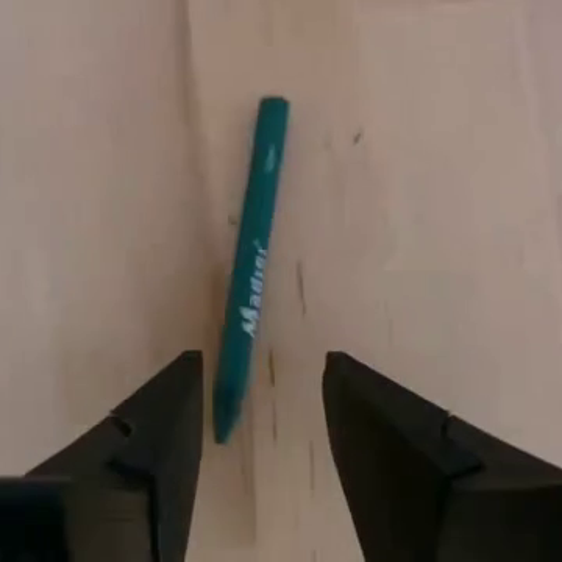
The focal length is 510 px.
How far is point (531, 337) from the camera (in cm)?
13.3
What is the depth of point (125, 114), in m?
0.131
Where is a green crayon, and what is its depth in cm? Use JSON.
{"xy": [248, 269], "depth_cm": 12.5}
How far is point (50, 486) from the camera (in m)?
0.036
